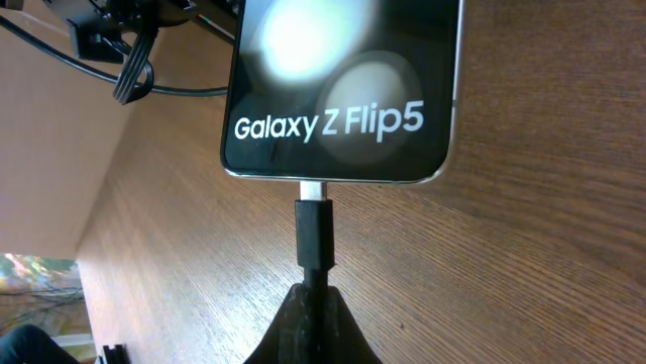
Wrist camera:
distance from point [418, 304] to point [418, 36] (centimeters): 14.4
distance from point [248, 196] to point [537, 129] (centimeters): 22.9
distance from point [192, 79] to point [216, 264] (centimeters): 29.1
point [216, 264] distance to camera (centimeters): 31.0
